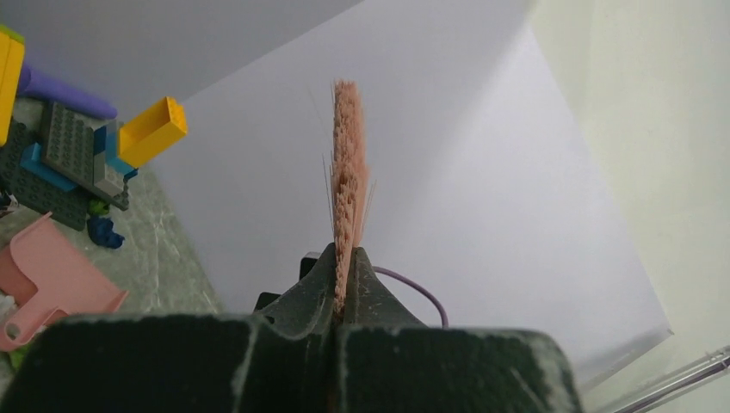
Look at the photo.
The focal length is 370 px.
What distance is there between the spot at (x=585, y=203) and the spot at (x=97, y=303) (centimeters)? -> Around 89.7 cm
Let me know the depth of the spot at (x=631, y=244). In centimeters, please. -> Around 79.7 cm
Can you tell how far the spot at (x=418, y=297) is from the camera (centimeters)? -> Around 79.3 cm
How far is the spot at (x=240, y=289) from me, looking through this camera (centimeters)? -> Around 80.0 cm
